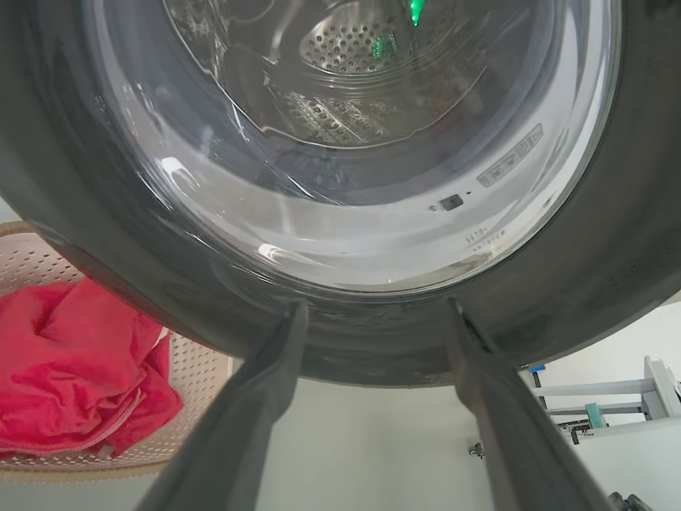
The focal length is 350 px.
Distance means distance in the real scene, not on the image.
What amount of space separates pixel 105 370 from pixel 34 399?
0.052 metres

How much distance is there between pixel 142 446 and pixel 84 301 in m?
0.171

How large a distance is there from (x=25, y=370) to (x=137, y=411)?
14.1 centimetres

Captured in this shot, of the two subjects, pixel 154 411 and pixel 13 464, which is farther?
pixel 154 411

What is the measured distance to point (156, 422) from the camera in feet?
1.419

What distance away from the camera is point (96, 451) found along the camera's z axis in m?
0.364

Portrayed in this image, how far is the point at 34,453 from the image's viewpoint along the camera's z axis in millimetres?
310

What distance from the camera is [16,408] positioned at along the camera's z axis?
30.0cm

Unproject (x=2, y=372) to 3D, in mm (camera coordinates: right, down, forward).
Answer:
(-273, 94, 302)

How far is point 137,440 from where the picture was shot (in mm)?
408

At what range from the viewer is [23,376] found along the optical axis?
0.302 metres

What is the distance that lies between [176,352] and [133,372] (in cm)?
13.0

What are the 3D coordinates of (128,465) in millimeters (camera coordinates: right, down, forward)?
(-208, 206, 363)

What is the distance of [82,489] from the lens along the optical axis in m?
0.408

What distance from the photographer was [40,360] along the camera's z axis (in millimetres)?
311

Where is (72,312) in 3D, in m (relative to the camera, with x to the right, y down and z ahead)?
(-0.261, 0.056, 0.366)

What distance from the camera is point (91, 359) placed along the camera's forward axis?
0.332 m

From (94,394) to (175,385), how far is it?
174 mm

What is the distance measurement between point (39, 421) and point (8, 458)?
0.122 feet
